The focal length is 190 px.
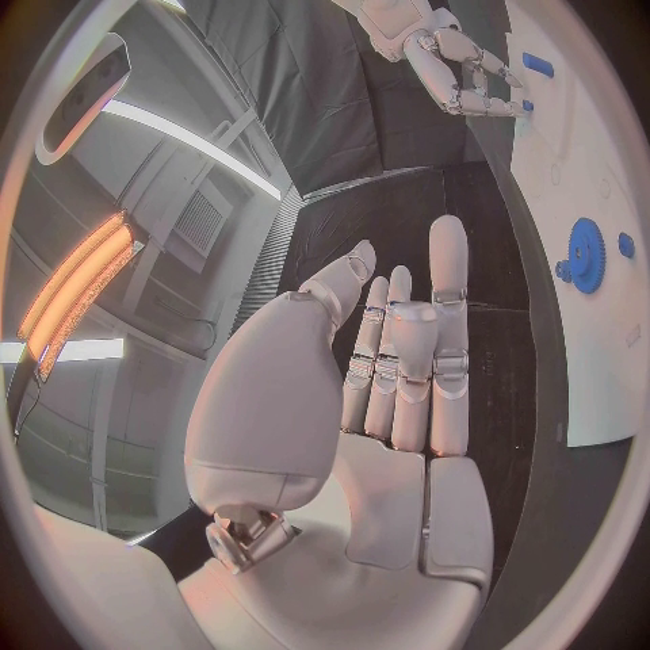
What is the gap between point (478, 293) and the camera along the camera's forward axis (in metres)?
0.620

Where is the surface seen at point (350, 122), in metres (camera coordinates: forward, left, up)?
(0.833, -0.127, 0.967)

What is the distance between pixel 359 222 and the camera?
100.3 cm

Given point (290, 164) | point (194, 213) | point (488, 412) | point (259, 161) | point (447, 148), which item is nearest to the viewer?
point (488, 412)

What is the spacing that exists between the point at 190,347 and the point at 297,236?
47.51 inches

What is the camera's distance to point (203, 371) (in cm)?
134.5

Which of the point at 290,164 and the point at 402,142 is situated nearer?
the point at 402,142

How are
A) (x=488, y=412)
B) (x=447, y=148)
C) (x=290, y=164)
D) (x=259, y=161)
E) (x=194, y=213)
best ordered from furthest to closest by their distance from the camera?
(x=259, y=161) > (x=194, y=213) > (x=290, y=164) > (x=447, y=148) > (x=488, y=412)

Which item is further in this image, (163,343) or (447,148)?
(163,343)

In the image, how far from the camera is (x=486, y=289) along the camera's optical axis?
1.988ft

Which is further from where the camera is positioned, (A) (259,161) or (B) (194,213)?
(A) (259,161)

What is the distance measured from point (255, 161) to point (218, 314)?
5.402ft

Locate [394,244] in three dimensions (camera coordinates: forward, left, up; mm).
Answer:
(851, -330, 327)

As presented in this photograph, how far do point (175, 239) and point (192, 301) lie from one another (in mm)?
513

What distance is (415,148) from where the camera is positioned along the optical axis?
2.851 ft

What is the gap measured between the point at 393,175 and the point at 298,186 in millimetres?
726

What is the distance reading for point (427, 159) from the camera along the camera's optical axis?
889 millimetres

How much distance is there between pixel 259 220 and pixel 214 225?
1.586ft

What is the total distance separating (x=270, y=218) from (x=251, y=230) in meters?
0.244

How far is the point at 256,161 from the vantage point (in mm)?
1899

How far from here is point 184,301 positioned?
1.409m

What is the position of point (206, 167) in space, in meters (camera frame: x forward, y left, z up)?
(1.228, 1.121, 1.171)

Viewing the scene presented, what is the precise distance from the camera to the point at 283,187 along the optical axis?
67.37 inches
